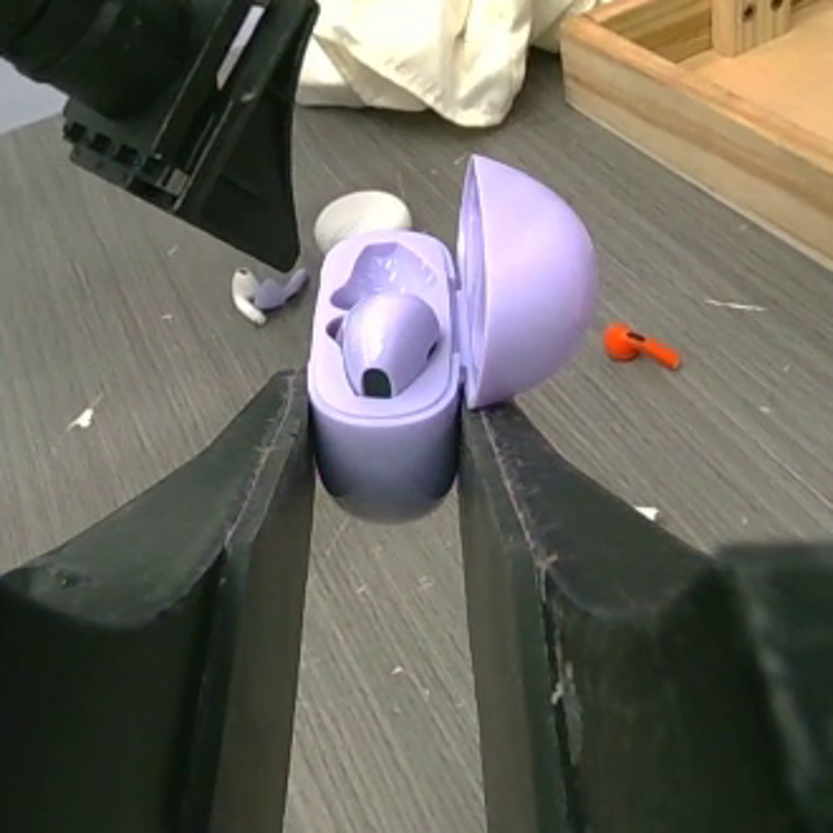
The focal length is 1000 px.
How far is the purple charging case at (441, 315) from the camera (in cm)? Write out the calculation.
True size ≈ 4.7 cm
Opposite edges: (315, 453), (554, 192)
Size in the image = √((554 − 315)² + (453 − 192)²) = 354 px
Depth = focal length × true size ÷ size in the image = 1000 × 4.7 ÷ 354 = 13.3 cm
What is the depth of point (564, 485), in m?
0.099
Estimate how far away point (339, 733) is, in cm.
31.1
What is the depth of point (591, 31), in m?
0.537
